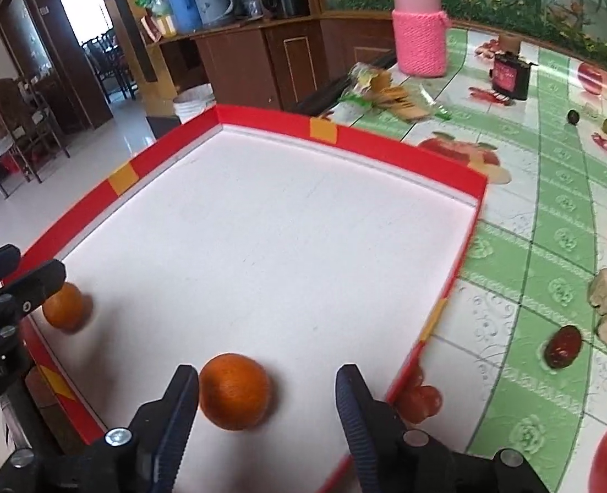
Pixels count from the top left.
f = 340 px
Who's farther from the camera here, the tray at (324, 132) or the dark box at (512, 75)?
the dark box
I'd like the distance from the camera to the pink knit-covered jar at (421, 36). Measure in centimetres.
38.5 centimetres
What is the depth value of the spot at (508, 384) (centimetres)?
13.6 centimetres
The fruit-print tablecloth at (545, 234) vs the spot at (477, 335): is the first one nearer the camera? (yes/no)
no
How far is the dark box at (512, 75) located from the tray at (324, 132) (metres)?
0.319 metres
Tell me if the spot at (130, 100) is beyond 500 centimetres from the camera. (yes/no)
no
